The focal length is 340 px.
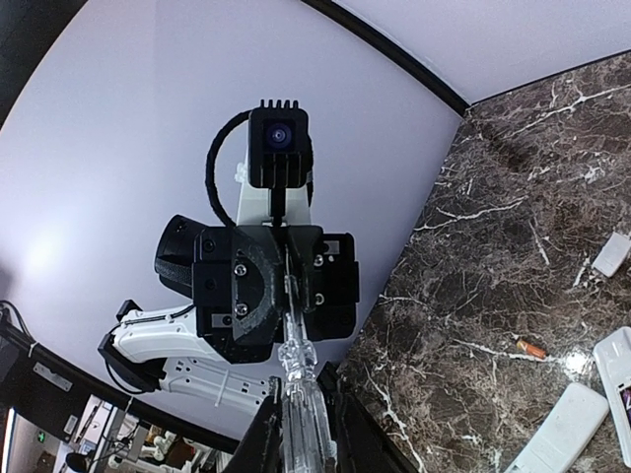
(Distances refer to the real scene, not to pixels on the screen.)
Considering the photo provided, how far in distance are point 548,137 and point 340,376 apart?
0.602 m

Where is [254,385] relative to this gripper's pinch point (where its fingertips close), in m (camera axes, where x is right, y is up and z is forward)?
(-0.077, -0.171, 0.376)

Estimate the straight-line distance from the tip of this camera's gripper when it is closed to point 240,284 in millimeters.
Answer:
99

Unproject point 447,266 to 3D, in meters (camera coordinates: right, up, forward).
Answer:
(0.244, -0.051, 0.548)

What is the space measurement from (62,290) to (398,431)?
690mm

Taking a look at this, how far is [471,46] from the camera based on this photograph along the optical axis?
1.911 ft

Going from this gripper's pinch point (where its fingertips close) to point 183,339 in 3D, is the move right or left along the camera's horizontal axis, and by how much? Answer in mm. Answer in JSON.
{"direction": "left", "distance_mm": 138}

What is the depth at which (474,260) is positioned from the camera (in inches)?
19.34

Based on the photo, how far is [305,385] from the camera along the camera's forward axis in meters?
0.092

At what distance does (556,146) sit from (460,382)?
387 mm

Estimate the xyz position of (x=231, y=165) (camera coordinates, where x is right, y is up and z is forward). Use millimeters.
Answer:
(-150, 145, 656)

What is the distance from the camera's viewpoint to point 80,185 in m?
0.580

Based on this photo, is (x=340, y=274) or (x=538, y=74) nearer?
(x=340, y=274)

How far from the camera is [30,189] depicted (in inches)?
21.55

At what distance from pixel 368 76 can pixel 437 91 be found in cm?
19.0

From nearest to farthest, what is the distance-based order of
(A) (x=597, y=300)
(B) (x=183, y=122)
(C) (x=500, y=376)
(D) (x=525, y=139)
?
(A) (x=597, y=300) < (C) (x=500, y=376) < (D) (x=525, y=139) < (B) (x=183, y=122)

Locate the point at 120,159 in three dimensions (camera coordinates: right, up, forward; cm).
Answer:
(-37.5, 15.8, 60.1)

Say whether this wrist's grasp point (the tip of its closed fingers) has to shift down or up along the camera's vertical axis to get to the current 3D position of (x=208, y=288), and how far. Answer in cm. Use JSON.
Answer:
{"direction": "up", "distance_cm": 2.0}

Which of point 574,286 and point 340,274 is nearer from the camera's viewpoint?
point 340,274

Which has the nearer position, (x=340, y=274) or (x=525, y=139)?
(x=340, y=274)

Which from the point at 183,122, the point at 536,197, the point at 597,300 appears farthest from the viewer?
the point at 183,122

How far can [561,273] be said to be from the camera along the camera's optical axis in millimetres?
330

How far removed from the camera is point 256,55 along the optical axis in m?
0.660

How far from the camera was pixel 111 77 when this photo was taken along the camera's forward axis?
58.2cm

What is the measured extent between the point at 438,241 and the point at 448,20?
0.459m

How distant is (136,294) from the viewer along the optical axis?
0.623m

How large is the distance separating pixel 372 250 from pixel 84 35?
2.726 feet
